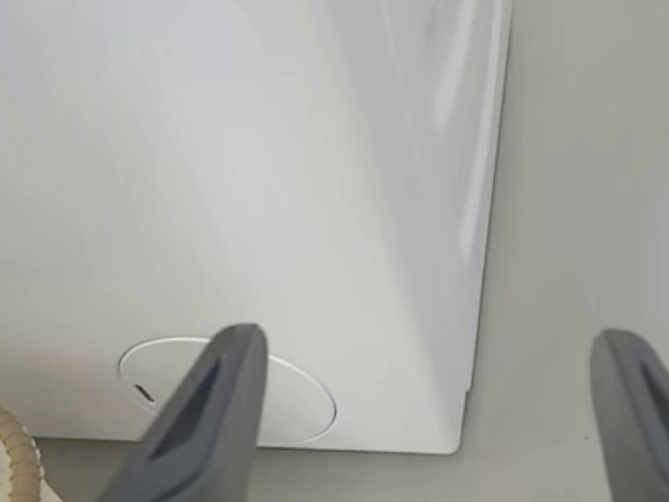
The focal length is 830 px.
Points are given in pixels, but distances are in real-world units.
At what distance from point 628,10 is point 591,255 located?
0.255 metres

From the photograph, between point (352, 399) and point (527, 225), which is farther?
point (527, 225)

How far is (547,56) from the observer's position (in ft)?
2.082

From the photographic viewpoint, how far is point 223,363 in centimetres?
9.4

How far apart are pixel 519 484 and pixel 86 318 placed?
23.3 cm

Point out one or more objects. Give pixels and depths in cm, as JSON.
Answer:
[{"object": "white washing machine", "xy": [87, 32], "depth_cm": 24.6}]

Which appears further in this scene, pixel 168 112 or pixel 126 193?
pixel 126 193

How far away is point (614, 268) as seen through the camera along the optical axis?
19.63 inches

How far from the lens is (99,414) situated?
0.463m

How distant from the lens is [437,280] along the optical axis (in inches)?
14.18

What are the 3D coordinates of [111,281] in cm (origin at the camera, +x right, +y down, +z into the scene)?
(-9.2, 1.3, 35.1)

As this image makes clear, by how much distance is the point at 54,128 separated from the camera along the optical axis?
281 mm

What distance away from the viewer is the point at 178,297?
354 mm

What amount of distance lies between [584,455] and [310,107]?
273 millimetres

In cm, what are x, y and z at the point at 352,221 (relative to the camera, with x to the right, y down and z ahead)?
(0.7, -1.0, 29.4)

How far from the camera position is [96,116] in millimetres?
274

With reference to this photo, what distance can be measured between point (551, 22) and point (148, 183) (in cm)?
47.2

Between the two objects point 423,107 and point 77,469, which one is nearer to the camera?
point 423,107
